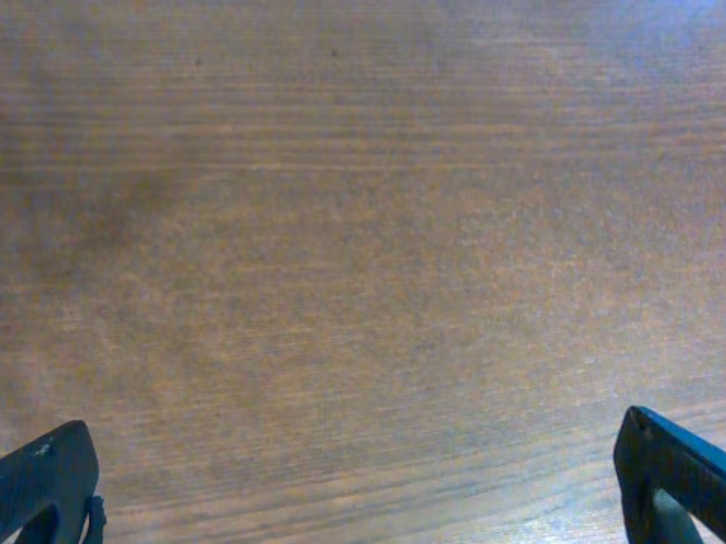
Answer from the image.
What distance separates the spot at pixel (325,334) from the camera? [centimeters]
22.5 cm
The spot at pixel (536,408): less than 10 cm from camera?
No
Say how far the spot at pixel (197,405) is from the spot at pixel (300,487). [centimeters]
5.7 cm
Check which of the spot at pixel (604,470) and the spot at pixel (152,108) is farther from the camera.
The spot at pixel (152,108)
Which lies at a shorter distance from the camera: the spot at pixel (85,497) or the spot at pixel (300,487)?
The spot at pixel (85,497)
Looking at this photo, what's the depth of the spot at pixel (197,405)? [centimeters]
21.1 cm
Between the spot at pixel (85,497) and the spot at pixel (536,408), how far is it? [centimeters]
19.9 cm
